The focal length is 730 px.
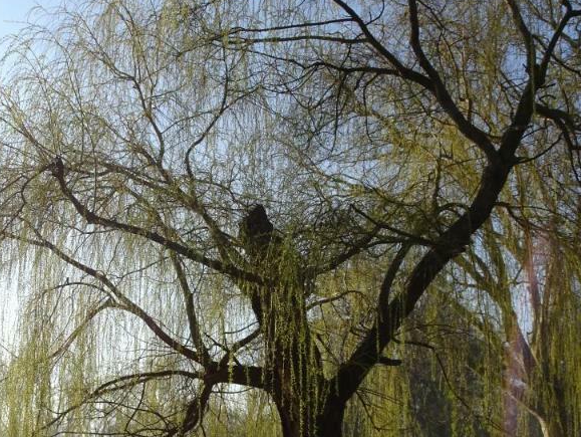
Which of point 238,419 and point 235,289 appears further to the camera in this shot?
point 238,419

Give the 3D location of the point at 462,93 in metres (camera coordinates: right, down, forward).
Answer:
(1.24, -0.91, 5.85)

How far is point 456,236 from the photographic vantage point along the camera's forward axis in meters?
5.03

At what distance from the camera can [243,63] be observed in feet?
17.2

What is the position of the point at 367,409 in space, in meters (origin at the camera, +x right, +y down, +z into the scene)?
(0.66, 1.65, 6.39)

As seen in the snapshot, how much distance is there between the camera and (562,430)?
6521 millimetres

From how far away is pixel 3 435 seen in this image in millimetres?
4372

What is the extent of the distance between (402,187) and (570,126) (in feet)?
4.55

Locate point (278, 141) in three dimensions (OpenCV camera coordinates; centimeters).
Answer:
(-10, -54, 537)

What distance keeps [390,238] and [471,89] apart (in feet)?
5.45

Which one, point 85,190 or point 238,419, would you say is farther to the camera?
point 238,419

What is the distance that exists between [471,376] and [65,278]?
3764 millimetres

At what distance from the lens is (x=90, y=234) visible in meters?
4.76

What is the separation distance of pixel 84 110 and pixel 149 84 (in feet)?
1.88

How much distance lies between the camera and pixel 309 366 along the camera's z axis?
4.53m

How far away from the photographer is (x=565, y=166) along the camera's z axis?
571cm

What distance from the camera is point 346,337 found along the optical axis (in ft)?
19.5

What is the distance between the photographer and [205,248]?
4.84 metres

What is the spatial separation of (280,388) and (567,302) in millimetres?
2024

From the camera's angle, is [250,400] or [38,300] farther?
[250,400]

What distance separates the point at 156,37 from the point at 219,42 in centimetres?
51
